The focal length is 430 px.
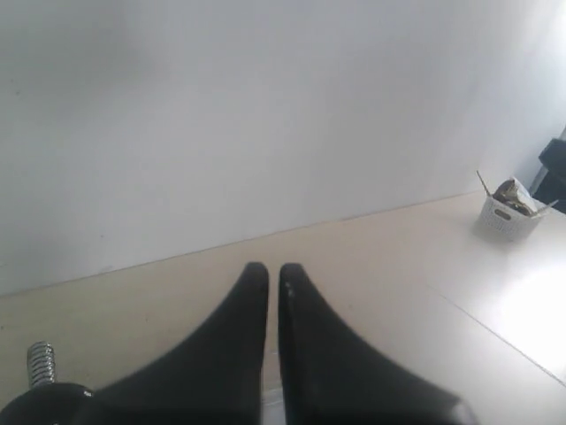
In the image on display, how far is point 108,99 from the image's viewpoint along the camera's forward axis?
19.92 inches

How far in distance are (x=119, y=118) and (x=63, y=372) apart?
0.296 m

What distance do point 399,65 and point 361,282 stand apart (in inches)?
14.55

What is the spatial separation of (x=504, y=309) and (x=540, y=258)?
10.04 inches

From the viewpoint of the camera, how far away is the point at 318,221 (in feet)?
2.773

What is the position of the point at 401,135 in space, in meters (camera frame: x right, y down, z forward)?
(0.232, -0.112, 0.847)

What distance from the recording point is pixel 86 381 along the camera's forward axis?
488mm

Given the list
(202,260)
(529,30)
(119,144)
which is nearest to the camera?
(119,144)

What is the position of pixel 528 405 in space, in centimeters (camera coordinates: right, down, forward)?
(30.1, 25.9, 53.5)

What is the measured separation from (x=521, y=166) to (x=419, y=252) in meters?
0.570

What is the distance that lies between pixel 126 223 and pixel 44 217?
101 mm

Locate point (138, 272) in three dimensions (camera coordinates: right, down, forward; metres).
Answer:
(-0.217, 0.121, 0.665)

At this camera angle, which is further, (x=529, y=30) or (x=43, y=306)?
(x=529, y=30)

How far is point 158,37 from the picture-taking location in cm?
49.9

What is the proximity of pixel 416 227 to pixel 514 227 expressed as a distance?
0.650 feet

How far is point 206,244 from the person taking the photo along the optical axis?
0.711 m

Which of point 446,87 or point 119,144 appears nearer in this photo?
point 119,144

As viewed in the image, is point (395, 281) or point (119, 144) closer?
point (119, 144)

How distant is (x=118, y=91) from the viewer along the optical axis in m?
0.508

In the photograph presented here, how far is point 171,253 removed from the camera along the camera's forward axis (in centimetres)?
68.0

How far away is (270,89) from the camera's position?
0.614 m

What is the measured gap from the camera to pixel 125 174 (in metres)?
0.564

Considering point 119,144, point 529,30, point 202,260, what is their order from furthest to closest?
point 529,30, point 202,260, point 119,144
